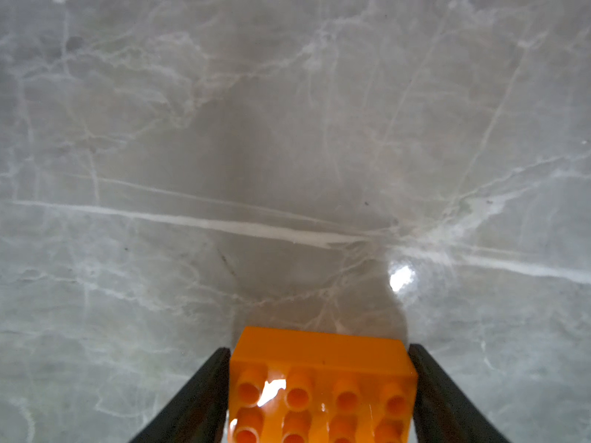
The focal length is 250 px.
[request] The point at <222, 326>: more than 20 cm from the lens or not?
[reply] no
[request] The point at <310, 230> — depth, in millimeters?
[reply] The point at <310, 230> appears at a camera distance of 96 mm.
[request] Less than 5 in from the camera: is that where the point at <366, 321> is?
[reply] yes
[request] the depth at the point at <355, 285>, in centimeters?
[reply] The point at <355, 285> has a depth from the camera of 9.8 cm.
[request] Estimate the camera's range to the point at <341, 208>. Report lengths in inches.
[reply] The distance between the lens and the point at <341, 208> is 3.7 in.
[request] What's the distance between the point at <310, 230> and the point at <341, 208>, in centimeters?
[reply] The point at <310, 230> and the point at <341, 208> sit about 1.4 cm from each other.
